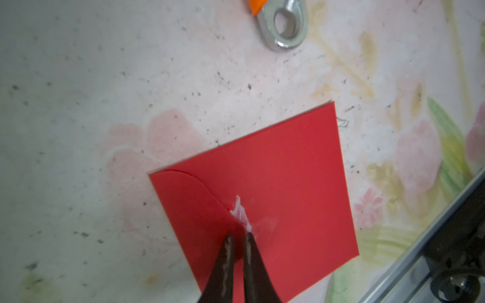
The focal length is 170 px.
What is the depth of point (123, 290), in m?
0.085
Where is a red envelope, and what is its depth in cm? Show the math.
Location: (276, 171)
Edges: (183, 251), (346, 187)
Apparent span = √((346 − 183)² + (251 − 187)²) = 175 px
Physical span ≈ 11.0 cm
Distance = focal length × physical span / apparent span = 170 × 11.0 / 175 = 10.7 cm
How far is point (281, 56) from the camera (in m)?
0.091
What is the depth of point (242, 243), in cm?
9.9
